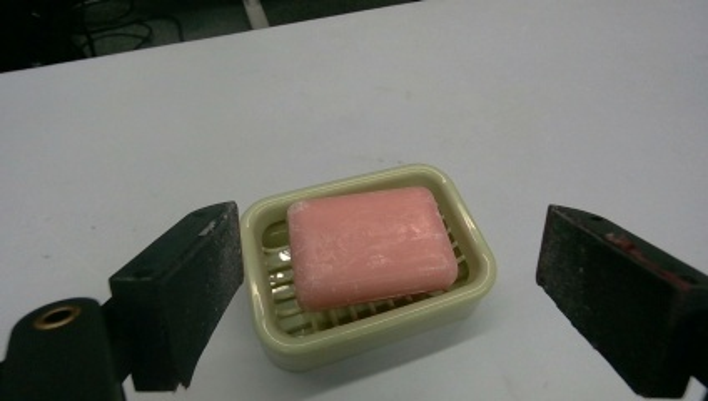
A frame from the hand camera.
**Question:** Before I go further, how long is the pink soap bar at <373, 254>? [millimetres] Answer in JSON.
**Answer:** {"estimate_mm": 73}

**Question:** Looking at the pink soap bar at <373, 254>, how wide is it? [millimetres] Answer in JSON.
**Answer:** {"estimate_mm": 51}

